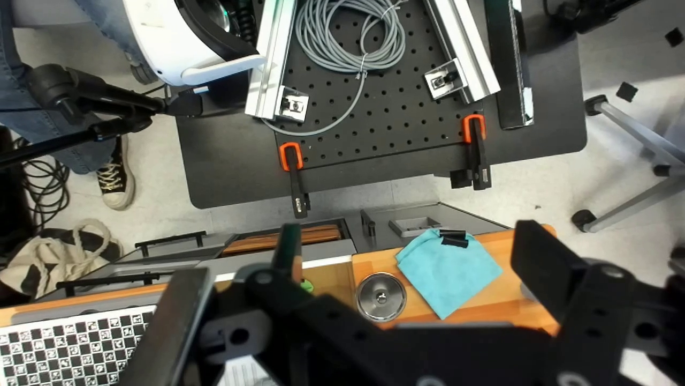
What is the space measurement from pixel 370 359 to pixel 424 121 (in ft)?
1.798

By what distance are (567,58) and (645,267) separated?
4.235 feet

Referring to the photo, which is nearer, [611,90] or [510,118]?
[510,118]

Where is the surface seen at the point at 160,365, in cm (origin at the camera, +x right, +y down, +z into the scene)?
(-3.7, 3.5, 8.1)

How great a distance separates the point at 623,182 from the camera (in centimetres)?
146.7

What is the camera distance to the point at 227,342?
11.2 centimetres

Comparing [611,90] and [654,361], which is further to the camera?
[611,90]

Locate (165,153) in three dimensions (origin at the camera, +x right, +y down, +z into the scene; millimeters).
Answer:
(-593, -138, 1315)

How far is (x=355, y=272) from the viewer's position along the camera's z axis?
0.760 metres

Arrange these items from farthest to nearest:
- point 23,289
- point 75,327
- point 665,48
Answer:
1. point 665,48
2. point 23,289
3. point 75,327

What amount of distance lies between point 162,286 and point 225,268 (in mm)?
143

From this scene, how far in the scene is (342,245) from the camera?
92.6 cm

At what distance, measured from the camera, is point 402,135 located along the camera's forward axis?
23.13 inches

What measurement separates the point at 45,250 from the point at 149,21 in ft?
3.561

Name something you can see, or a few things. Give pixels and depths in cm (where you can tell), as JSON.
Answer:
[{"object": "counter", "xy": [485, 300], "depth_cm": 76.0}, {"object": "cup", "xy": [527, 291]}]

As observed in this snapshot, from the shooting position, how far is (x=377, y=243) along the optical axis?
34.28 inches

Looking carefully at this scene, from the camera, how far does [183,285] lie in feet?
0.347

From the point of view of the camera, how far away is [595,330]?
3.37 inches
